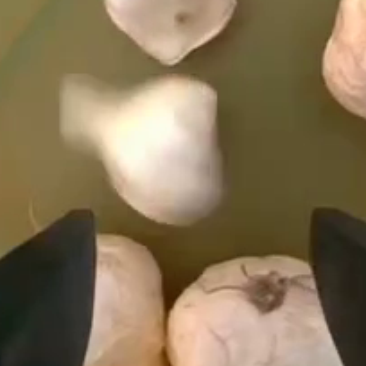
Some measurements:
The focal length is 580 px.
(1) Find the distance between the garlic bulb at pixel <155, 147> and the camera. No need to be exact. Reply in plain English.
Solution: The distance from the camera to the garlic bulb at pixel <155, 147> is 14 centimetres.
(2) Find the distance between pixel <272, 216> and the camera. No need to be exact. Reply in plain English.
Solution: The distance from the camera to pixel <272, 216> is 17 centimetres.
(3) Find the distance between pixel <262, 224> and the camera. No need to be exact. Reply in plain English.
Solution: The distance from the camera to pixel <262, 224> is 17 centimetres.
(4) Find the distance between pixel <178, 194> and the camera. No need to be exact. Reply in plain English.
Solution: The distance from the camera to pixel <178, 194> is 15 centimetres.
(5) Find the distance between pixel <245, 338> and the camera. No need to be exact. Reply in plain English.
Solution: The distance from the camera to pixel <245, 338> is 14 centimetres.
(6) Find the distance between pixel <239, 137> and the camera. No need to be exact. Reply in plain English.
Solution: The distance from the camera to pixel <239, 137> is 17 centimetres.
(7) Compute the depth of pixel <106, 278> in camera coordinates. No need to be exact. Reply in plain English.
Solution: The picture puts pixel <106, 278> at a depth of 14 centimetres.
